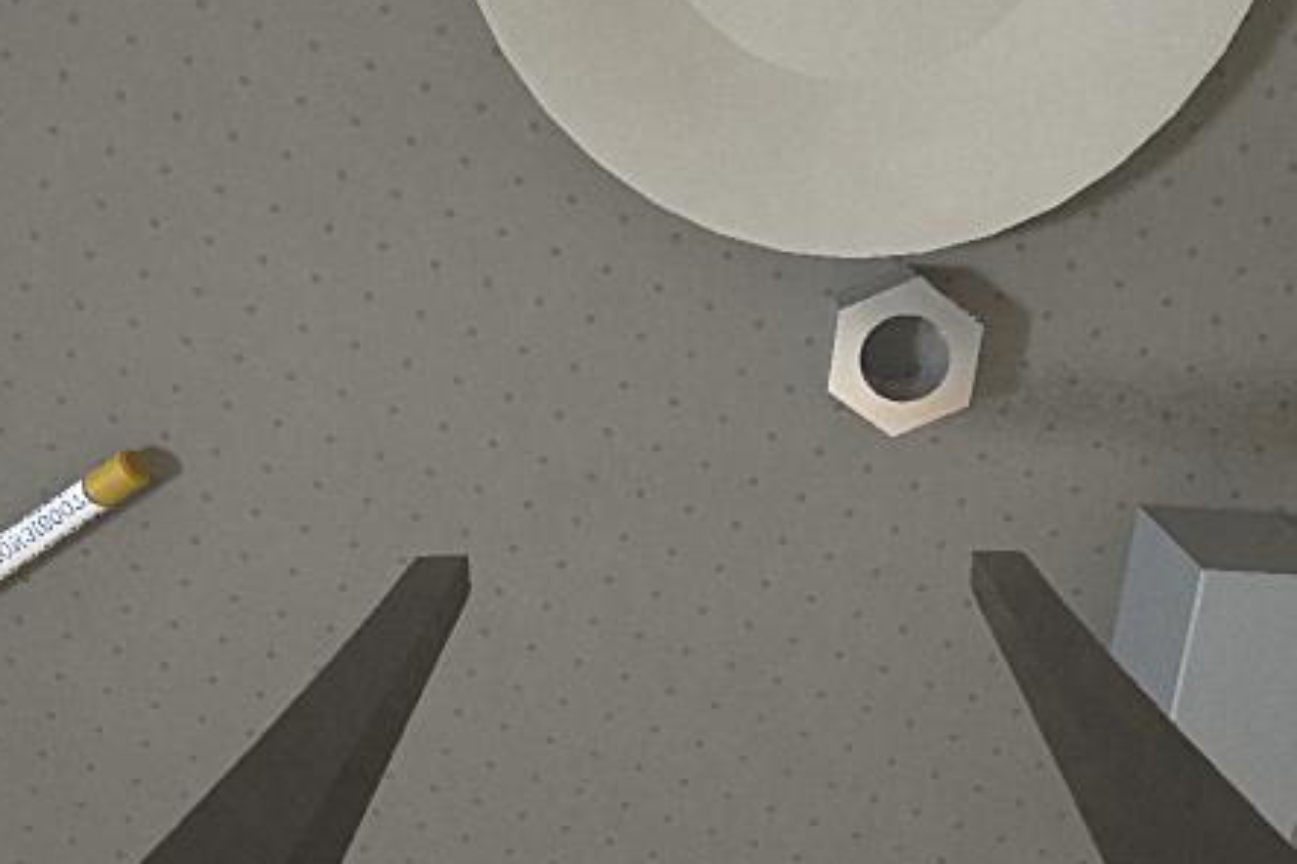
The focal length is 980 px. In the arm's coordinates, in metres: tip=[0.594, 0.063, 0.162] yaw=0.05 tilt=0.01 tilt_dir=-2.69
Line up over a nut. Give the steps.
Nut: at (914, 390)
Going straight down, the gripper lands at: (726, 372)
Offset right in the picture ≈ 0.043 m
Offset up in the picture ≈ -0.001 m
Picture right, in the arm's axes = (cos(yaw), sin(yaw)) = (cos(0.05), sin(0.05)) = (0.999, 0.050)
Picture up, in the arm's axes = (-sin(yaw), cos(yaw)) = (-0.050, 0.999)
Move = offset right · picture right + offset up · picture up = 0.043 · (0.999, 0.050) + (-0.001) · (-0.050, 0.999) = (0.043, 0.001) m
New position = tip + move = (0.594, 0.063) + (0.043, 0.001) = (0.637, 0.064) m
Length of the move = √(0.043² + 0.001²) = 0.043 m
Already lined up (within 0.02 m)? 0.043 ≥ 0.02, so no
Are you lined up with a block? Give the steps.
Block: at (1236, 642)
Going straight down, the gripper lands at: (726, 372)
Offset right in the picture ≈ 0.113 m
Offset up in the picture ≈ -0.052 m
Picture right, in the arm's axes = (cos(yaw), sin(yaw)) = (cos(0.05), sin(0.05)) = (0.999, 0.050)
Picture up, in the arm's axes = (-sin(yaw), cos(yaw)) = (-0.050, 0.999)
Move = offset right · picture right + offset up · picture up = 0.113 · (0.999, 0.050) + (-0.052) · (-0.050, 0.999) = (0.115, -0.046) m
New position = tip + move = (0.594, 0.063) + (0.115, -0.046) = (0.709, 0.017) m
Length of the move = √(0.115² + (-0.046)²) = 0.124 m
Lined up (within 0.02 m)? 0.124 ≥ 0.02, so no
